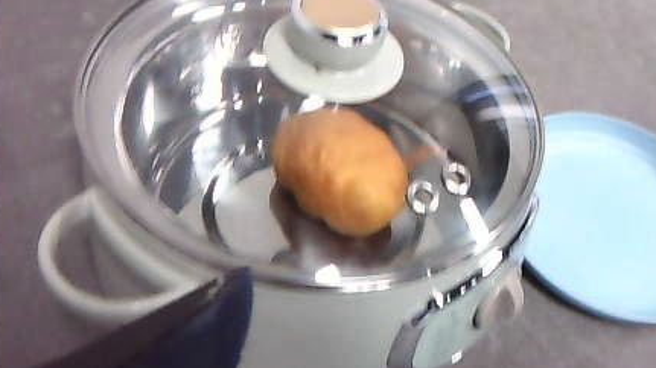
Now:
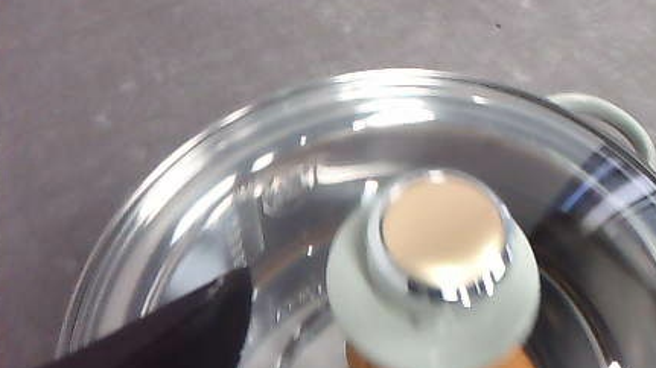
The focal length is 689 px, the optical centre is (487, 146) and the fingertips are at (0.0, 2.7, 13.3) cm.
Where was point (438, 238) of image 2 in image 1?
[339, 18]
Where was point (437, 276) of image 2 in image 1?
[334, 31]
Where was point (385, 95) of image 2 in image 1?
out of view
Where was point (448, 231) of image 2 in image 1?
[345, 17]
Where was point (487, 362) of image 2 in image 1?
[362, 97]
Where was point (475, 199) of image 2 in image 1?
[366, 3]
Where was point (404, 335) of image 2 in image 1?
[310, 76]
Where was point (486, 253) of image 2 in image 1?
[367, 26]
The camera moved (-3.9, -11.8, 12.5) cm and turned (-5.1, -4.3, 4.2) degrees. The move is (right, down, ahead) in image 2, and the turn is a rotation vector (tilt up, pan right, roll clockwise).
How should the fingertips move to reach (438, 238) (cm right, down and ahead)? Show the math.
In image 1: (339, 18)
Lens distortion: small
With the camera's turn undone = (339, 18) rotated by (5.1, 4.3, -4.2) degrees = (379, -35)
Shift in y = -35 − 238 = -273 px
Pixels from centre = -35 − 146 = -181 px
Depth = (focal length × move down − pixels from centre × move ahead) ÷ shift = (689 × (-11.8) − (-181) × 12.5) ÷ (-273) = (-8130.2 − (-2262.5)) ÷ (-273) = -5867.7 ÷ (-273) = 21.5 cm
Right of the camera = (x − centre x) × depth ÷ focal length = (438 − 487) × 21.5 ÷ 689 = -1.5 cm
Down from the camera = (y − centre y) × depth ÷ focal length = (238 − 146) × 21.5 ÷ 689 = 2.9 cm
Offset = (right, down, depth) − fingertips = (-1.5, 2.9, 21.5) − (0.0, 2.7, 13.3) = (-1.5, 0.2, 8.2) cm
Between the fingers? no
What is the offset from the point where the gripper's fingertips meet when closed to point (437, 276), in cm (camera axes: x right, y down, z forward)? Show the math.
In image 1: (334, 31)
Lens distortion: small
With the camera's turn undone = (334, 31) rotated by (5.1, 4.3, -4.2) degrees = (375, -21)
Shift in y = -21 − 276 = -297 px
Pixels from centre = -21 − 146 = -167 px
Depth = (focal length × move down − pixels from centre × move ahead) ÷ shift = (689 × (-11.8) − (-167) × 12.5) ÷ (-297) = (-8130.2 − (-2087.5)) ÷ (-297) = -6042.7 ÷ (-297) = 20.3 cm
Right of the camera = (x − centre x) × depth ÷ focal length = (437 − 487) × 20.3 ÷ 689 = -1.5 cm
Down from the camera = (y − centre y) × depth ÷ focal length = (276 − 146) × 20.3 ÷ 689 = 3.8 cm
Offset = (right, down, depth) − fingertips = (-1.5, 3.8, 20.3) − (0.0, 2.7, 13.3) = (-1.5, 1.1, 7.0) cm
Between the fingers? no
